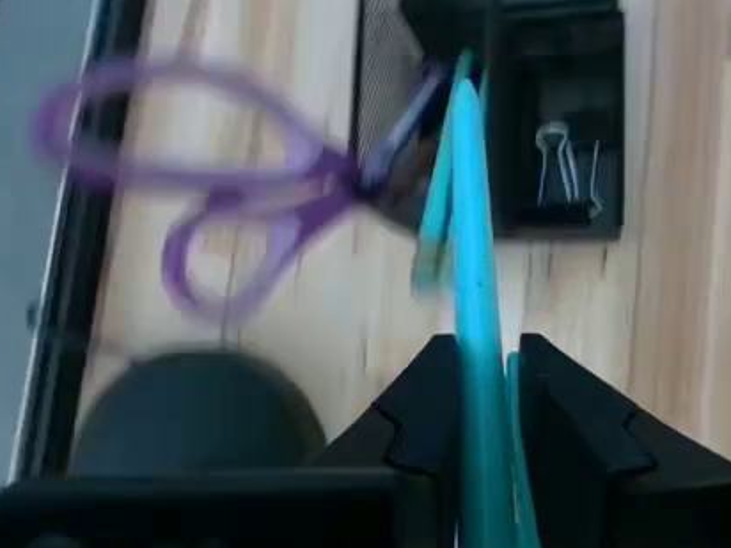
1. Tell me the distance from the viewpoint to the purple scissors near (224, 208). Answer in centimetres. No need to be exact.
About 18 cm from the camera.
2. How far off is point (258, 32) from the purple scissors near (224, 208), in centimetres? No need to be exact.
Somewhere around 22 cm.
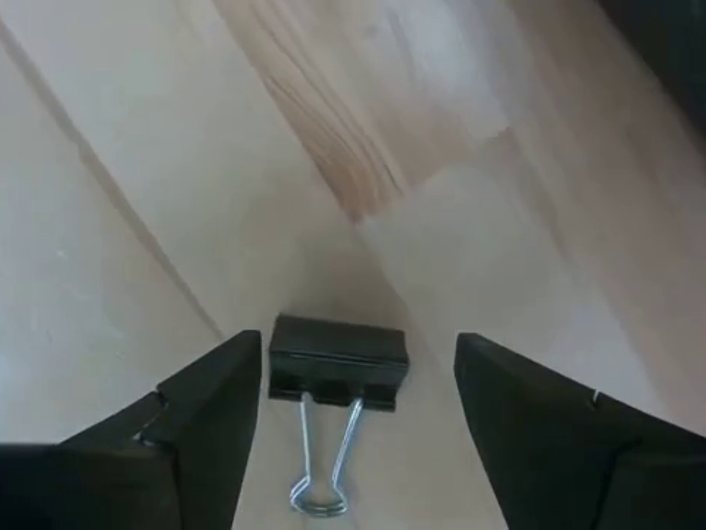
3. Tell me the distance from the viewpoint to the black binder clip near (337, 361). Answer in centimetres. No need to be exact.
About 11 cm from the camera.
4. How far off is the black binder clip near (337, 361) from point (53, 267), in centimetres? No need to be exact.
Somewhere around 8 cm.
